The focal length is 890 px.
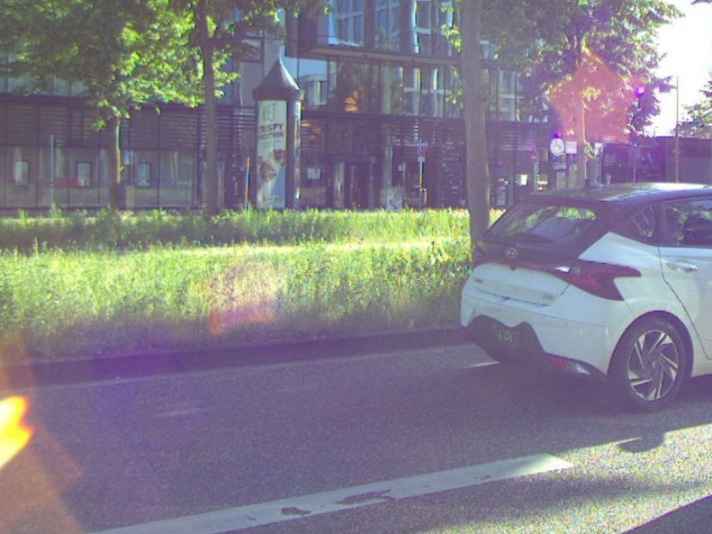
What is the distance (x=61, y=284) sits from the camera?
25.1ft

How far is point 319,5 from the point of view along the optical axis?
21.3m

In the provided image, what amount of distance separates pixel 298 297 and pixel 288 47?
39760 mm

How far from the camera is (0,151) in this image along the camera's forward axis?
136 ft

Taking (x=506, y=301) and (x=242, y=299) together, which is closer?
(x=506, y=301)

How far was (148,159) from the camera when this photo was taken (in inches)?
1736

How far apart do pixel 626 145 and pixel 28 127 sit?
90.0 ft

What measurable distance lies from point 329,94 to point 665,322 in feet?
176

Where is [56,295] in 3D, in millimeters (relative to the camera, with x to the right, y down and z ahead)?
(-2347, 202, 7441)

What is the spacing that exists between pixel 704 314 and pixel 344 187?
1897 inches

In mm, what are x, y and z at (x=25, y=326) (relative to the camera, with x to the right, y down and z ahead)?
(-2393, 399, 6928)

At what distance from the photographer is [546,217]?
6.55 metres

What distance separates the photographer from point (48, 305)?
24.7ft

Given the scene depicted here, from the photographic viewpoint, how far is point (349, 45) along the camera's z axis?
1796 inches

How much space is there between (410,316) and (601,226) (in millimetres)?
2630

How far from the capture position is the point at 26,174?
42.0 meters

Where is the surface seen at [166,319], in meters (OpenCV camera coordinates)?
(-1.50, 0.39, 7.47)

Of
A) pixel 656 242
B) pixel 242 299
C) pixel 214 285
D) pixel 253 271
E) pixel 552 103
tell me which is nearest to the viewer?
pixel 656 242

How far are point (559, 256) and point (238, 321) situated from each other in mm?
2980

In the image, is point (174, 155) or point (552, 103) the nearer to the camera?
point (552, 103)

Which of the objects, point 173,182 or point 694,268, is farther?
point 173,182

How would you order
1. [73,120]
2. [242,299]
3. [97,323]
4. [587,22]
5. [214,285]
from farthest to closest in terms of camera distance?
1. [73,120]
2. [587,22]
3. [214,285]
4. [242,299]
5. [97,323]

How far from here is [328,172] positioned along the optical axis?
156 feet
